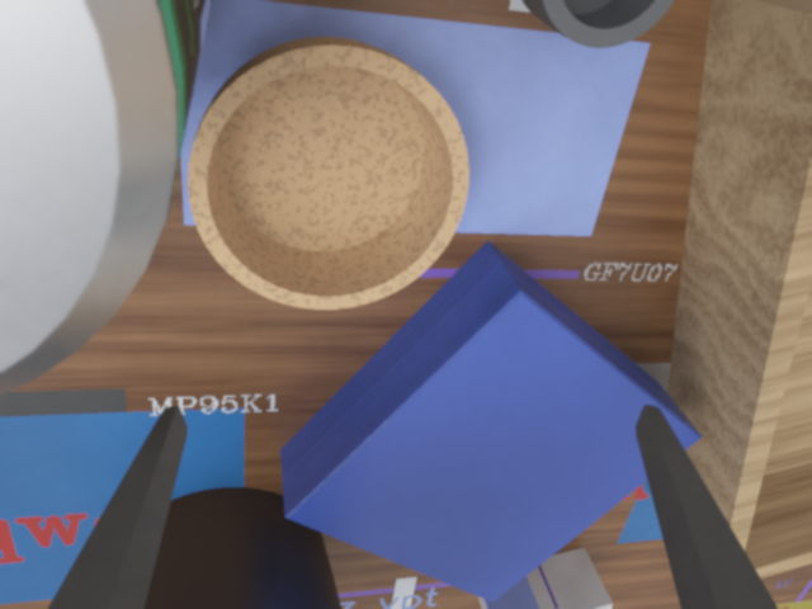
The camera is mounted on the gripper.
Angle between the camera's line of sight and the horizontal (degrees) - 55 degrees
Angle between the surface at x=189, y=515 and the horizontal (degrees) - 83 degrees
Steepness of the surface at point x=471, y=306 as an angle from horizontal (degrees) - 90 degrees
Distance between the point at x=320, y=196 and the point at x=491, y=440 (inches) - 4 inches
